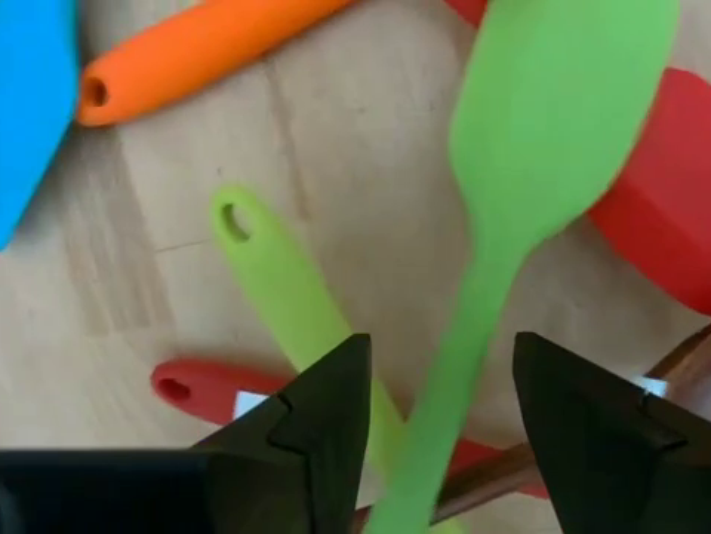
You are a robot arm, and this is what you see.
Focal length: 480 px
- Should the camera swing left or right to bring the orange handle toward the centre of the view? Format: JSON
- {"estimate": "left"}
- Scanning the photo from its left edge to its right, does the centre come after or before the orange handle? Format: JSON
- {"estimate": "after"}
